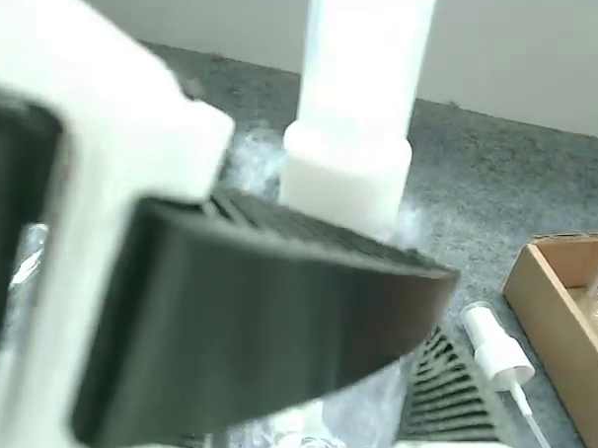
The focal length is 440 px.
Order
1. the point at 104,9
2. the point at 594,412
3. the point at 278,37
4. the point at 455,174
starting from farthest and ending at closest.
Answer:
the point at 104,9, the point at 278,37, the point at 455,174, the point at 594,412

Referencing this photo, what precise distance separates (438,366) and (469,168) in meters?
0.282

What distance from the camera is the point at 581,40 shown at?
35.3cm

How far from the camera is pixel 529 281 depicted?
0.750ft

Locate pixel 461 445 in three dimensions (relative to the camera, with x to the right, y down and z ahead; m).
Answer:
(0.027, 0.037, 0.074)

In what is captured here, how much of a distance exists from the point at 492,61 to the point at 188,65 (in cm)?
28.9

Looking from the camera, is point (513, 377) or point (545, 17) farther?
point (545, 17)

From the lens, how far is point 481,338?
21.9cm

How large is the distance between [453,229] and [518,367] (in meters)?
0.114

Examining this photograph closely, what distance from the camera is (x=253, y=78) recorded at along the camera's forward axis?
17.40 inches

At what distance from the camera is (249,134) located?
1.210 feet

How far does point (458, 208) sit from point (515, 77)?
16.1cm

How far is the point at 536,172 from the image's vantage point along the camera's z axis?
0.348 m

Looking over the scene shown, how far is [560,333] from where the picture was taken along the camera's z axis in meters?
0.206

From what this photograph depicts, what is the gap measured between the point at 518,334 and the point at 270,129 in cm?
24.2

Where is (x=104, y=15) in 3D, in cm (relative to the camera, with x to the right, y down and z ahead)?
(-21.1, -22.6, 49.4)

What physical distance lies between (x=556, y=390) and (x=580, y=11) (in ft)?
0.967

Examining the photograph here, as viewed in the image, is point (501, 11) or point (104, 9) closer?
point (501, 11)

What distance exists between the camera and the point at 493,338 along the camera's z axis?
0.703ft

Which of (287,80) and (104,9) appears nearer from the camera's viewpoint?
(287,80)

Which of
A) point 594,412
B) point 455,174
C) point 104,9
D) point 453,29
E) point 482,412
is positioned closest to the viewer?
point 482,412

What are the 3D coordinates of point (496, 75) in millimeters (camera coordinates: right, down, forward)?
(176, -132, 393)

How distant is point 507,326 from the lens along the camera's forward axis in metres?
0.241
